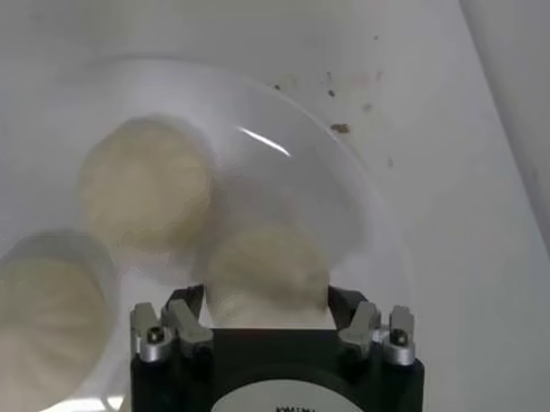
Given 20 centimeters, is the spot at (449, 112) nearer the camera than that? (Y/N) N
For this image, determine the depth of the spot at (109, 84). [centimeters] 23.1 centimeters
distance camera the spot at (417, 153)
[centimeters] 29.7 centimeters
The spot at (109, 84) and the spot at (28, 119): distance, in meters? 0.053 meters
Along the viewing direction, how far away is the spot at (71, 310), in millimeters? 178 millimeters
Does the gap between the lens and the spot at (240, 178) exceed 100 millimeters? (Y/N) Y
